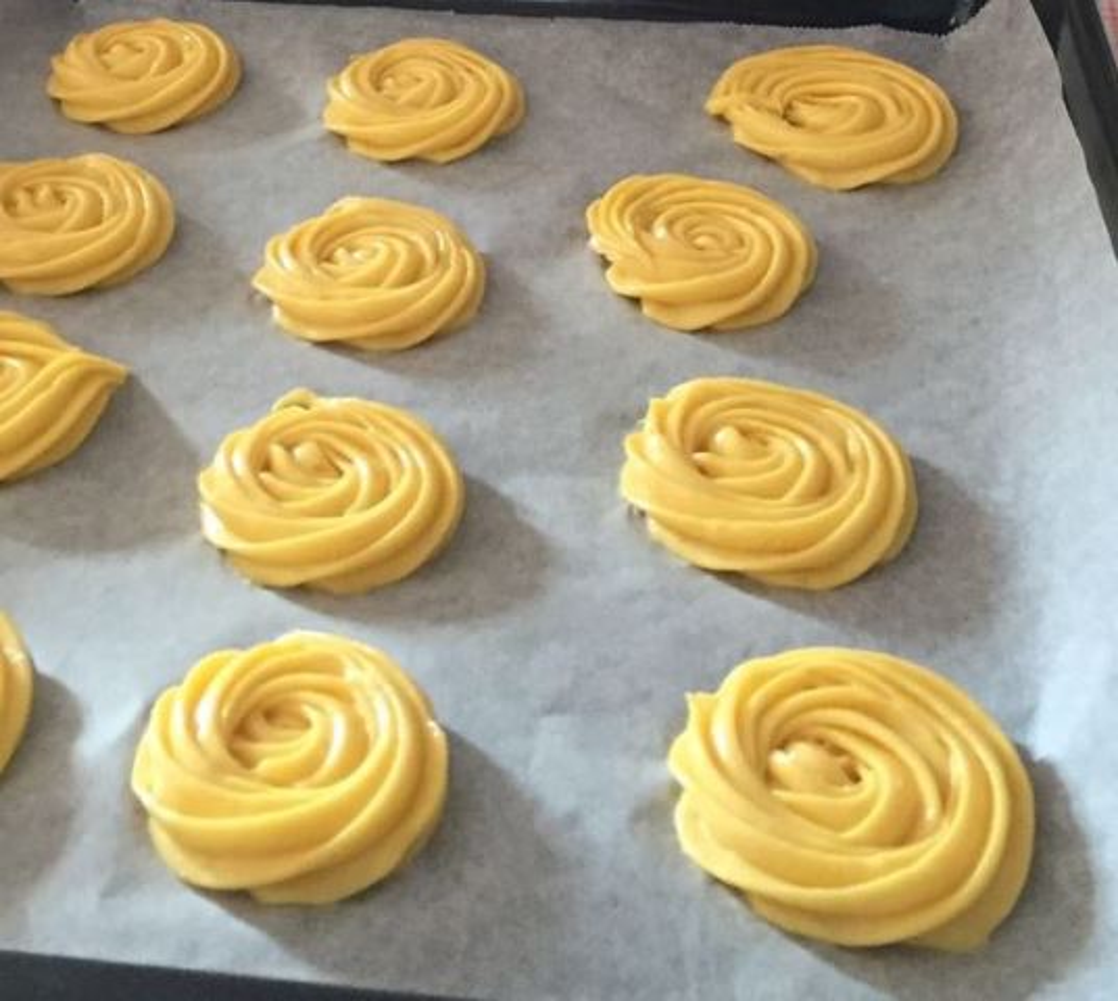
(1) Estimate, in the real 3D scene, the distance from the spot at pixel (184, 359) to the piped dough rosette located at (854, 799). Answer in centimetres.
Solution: 22.3 centimetres
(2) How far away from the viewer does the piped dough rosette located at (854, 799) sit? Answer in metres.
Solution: That's 0.523 metres.
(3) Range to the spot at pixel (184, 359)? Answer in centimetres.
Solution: 65.2 centimetres or so.
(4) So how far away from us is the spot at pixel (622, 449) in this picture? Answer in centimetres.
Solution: I'd estimate 62.8 centimetres.
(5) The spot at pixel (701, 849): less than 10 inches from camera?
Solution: no
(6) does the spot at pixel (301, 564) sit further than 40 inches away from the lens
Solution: no
